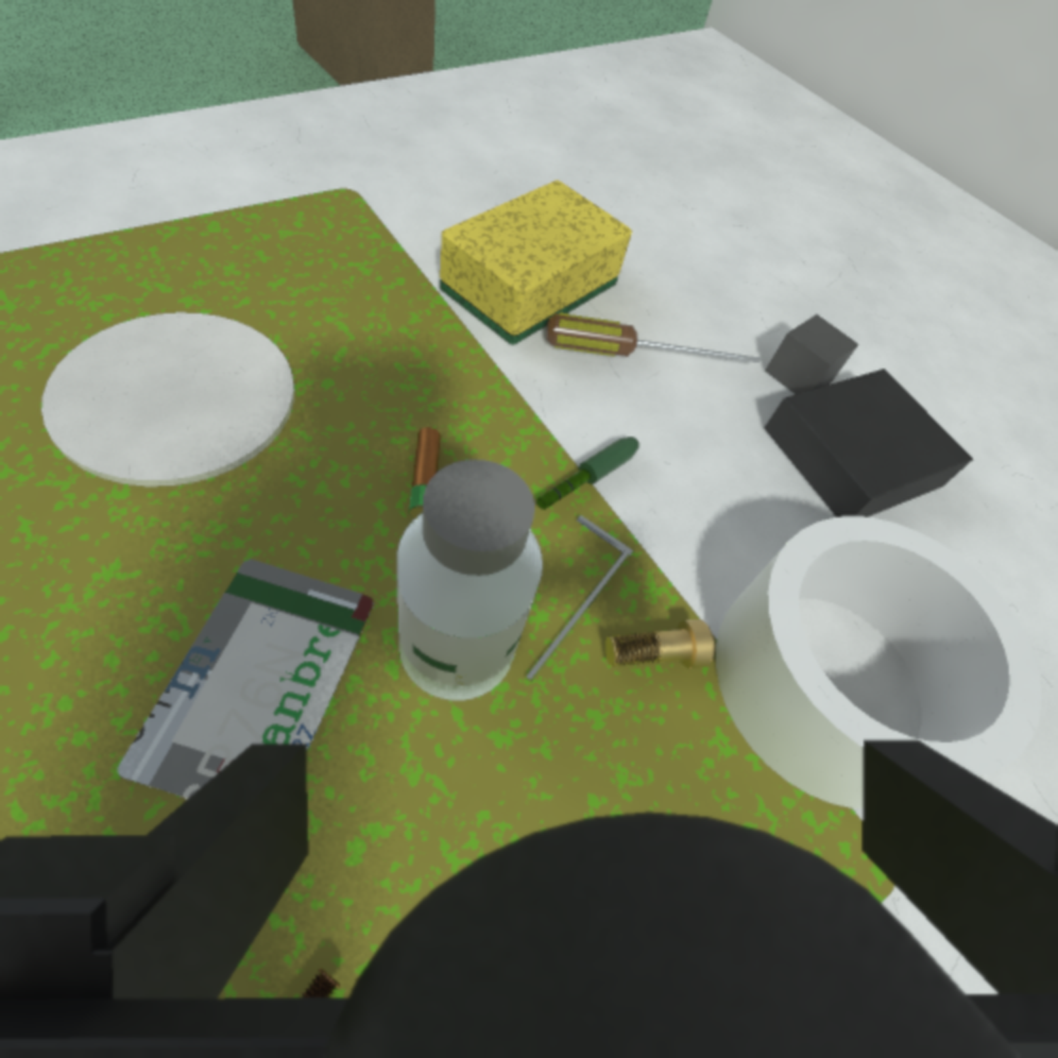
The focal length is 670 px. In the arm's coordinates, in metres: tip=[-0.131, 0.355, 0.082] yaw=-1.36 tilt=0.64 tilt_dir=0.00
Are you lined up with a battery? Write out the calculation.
Battery: pixel (424, 467)
Going straight down, the gripper lands at: (510, 867)
Offset right in the image ≈ -0.041 m
Offset up in the image ≈ 0.153 m
Image right, in the arm's axes = (cos(yaw), sin(yaw)) = (cos(-1.36), sin(-1.36)) = (0.209, -0.978)
Image up, in the arm's axes = (-sin(yaw), cos(yaw)) = (0.978, 0.209)
Move = offset right · image right + offset up · image up = -0.041 · (0.209, -0.978) + 0.153 · (0.978, 0.209) = (0.141, 0.072) m
New position = tip + move = (-0.131, 0.355) + (0.141, 0.072) = (0.010, 0.427) m
Length of the move = √(0.141² + 0.072²) = 0.158 m
Lined up (within 0.02 m)? 0.158 ≥ 0.02, so no
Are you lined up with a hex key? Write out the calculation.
Hex key: pixel (588, 599)
Going straight down, the gripper lands at: (510, 867)
Offset right in the image ≈ 0.030 m
Offset up in the image ≈ 0.099 m
Image right, in the arm's axes = (cos(yaw), sin(yaw)) = (cos(-1.36), sin(-1.36)) = (0.209, -0.978)
Image up, in the arm's axes = (-sin(yaw), cos(yaw)) = (0.978, 0.209)
Move = offset right · image right + offset up · image up = 0.030 · (0.209, -0.978) + 0.099 · (0.978, 0.209) = (0.103, -0.009) m
New position = tip + move = (-0.131, 0.355) + (0.103, -0.009) = (-0.028, 0.346) m
Length of the move = √(0.103² + (-0.009)²) = 0.103 m
Lined up (within 0.02 m)? 0.103 ≥ 0.02, so no
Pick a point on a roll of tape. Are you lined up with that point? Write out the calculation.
Roll of tape: pixel (921, 620)
Going straight down, the gripper lands at: (510, 867)
Offset right in the image ≈ 0.163 m
Offset up in the image ≈ 0.090 m
Image right, in the arm's axes = (cos(yaw), sin(yaw)) = (cos(-1.36), sin(-1.36)) = (0.209, -0.978)
Image up, in the arm's axes = (-sin(yaw), cos(yaw)) = (0.978, 0.209)
Move = offset right · image right + offset up · image up = 0.163 · (0.209, -0.978) + 0.090 · (0.978, 0.209) = (0.122, -0.141) m
New position = tip + move = (-0.131, 0.355) + (0.122, -0.141) = (-0.009, 0.214) m
Length of the move = √(0.122² + (-0.141)²) = 0.186 m
Lined up (within 0.02 m)? 0.186 ≥ 0.02, so no
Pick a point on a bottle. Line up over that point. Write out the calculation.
Bottle: pixel (467, 579)
Going straight down, the gripper lands at: (510, 867)
Offset right in the image ≈ -0.023 m
Offset up in the image ≈ 0.062 m
Image right, in the arm's axes = (cos(yaw), sin(yaw)) = (cos(-1.36), sin(-1.36)) = (0.209, -0.978)
Image up, in the arm's axes = (-sin(yaw), cos(yaw)) = (0.978, 0.209)
Move = offset right · image right + offset up · image up = -0.023 · (0.209, -0.978) + 0.062 · (0.978, 0.209) = (0.056, 0.035) m
New position = tip + move = (-0.131, 0.355) + (0.056, 0.035) = (-0.075, 0.390) m
Length of the move = √(0.056² + 0.035²) = 0.066 m
Lined up before moving (within 0.02 m)? 0.066 ≥ 0.02, so no
